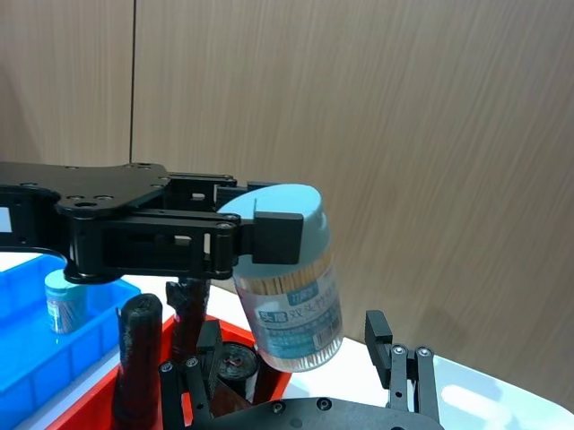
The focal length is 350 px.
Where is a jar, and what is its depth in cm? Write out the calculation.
Position in the image: (292, 292)
Opposite edges: (235, 287), (332, 271)
Apparent span = sqrt((332 - 235)^2 + (287 - 271)^2) = 98 px
Physical span: about 4.4 cm
Distance = focal length * physical span / apparent span = 350 * 4.4 / 98 = 15.7 cm
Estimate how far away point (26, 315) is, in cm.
50.8
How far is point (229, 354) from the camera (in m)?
0.312
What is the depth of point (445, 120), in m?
0.466
